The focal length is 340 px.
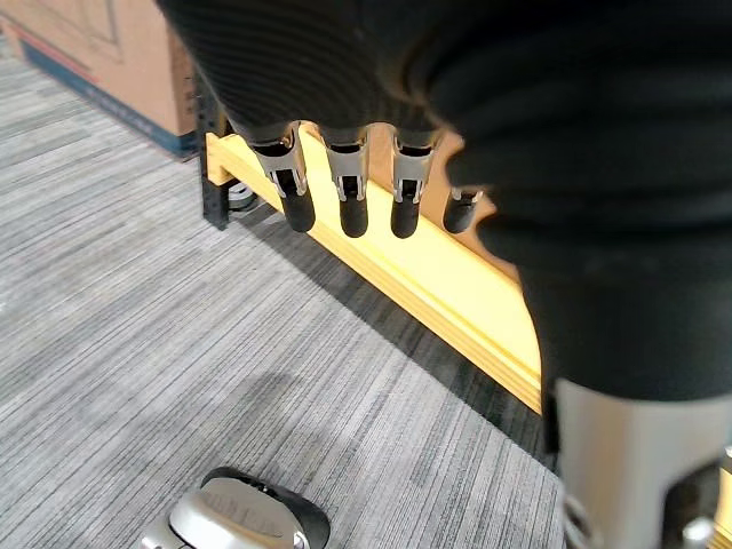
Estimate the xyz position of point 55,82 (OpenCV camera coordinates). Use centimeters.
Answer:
(-62.2, -39.8, 65.0)

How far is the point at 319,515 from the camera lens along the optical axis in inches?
17.61

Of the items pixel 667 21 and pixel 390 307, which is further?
pixel 390 307

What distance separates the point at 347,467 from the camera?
19.59 inches

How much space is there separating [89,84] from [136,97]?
0.136m

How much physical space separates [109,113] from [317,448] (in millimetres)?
731

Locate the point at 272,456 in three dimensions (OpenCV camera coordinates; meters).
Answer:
(-0.143, 0.230, 0.472)

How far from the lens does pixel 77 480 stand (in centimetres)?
39.4

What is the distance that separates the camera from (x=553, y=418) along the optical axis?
67 millimetres

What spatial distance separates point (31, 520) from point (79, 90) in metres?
0.787

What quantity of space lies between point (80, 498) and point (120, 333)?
0.200m

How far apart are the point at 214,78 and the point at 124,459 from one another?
0.508 metres

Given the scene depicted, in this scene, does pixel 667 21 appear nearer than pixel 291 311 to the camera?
Yes

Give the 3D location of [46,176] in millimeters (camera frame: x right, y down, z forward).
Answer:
(-557, -189, 572)

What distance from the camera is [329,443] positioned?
1.654 feet

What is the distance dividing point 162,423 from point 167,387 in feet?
0.154

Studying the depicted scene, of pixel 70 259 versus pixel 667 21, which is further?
pixel 70 259

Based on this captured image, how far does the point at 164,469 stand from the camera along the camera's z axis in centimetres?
42.5

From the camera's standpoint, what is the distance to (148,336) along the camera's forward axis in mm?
491

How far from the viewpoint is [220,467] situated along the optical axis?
44.3cm

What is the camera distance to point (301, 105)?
7.6cm

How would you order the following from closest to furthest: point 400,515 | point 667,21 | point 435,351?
1. point 667,21
2. point 400,515
3. point 435,351

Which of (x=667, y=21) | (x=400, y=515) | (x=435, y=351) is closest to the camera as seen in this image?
(x=667, y=21)
